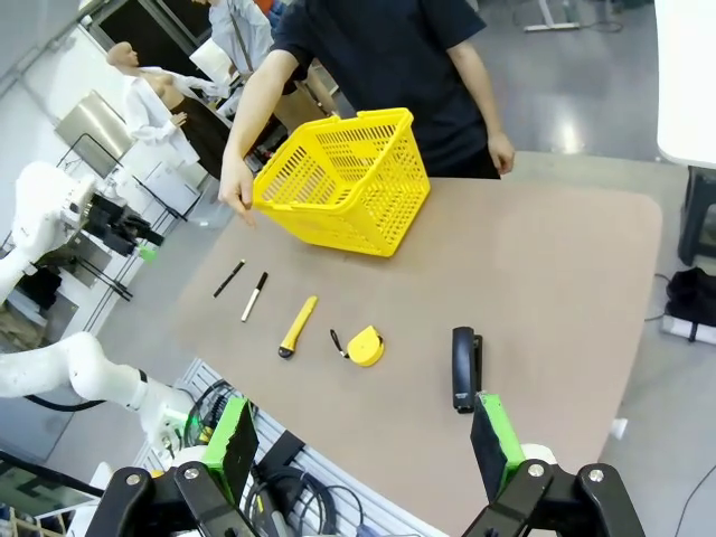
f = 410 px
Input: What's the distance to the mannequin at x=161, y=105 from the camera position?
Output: Approx. 2.071 m.
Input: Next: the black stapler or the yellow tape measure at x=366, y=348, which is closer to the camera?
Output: The black stapler.
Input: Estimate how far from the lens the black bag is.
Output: Approx. 1.097 m.
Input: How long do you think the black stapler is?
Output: Approx. 0.118 m.
